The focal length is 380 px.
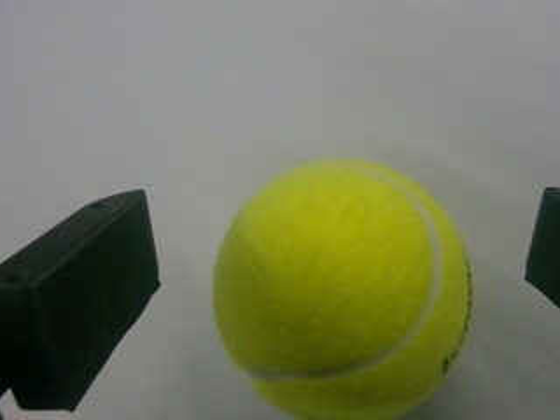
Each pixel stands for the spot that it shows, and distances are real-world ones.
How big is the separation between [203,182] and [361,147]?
2.72 inches

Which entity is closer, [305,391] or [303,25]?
[305,391]

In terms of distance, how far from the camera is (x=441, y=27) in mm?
158

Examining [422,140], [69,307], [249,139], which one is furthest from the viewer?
[249,139]

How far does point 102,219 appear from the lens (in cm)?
7.5

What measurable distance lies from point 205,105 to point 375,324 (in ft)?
0.474

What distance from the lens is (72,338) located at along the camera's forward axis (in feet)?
0.213

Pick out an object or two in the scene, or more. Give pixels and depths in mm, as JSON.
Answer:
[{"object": "tennis ball", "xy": [342, 289], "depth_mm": 70}]

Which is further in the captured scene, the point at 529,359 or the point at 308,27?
the point at 308,27

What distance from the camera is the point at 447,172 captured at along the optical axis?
0.136 metres

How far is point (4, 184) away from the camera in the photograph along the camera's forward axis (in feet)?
0.675

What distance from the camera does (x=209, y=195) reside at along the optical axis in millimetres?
165

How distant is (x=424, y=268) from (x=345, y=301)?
0.057 ft

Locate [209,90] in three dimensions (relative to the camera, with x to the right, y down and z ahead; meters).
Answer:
(-0.033, -0.058, 0.186)

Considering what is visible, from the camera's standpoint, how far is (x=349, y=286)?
70mm

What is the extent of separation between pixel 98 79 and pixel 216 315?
0.579 feet

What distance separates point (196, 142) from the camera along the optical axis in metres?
0.178

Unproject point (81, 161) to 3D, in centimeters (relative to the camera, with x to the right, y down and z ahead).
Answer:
(-9.7, -2.4, 19.6)
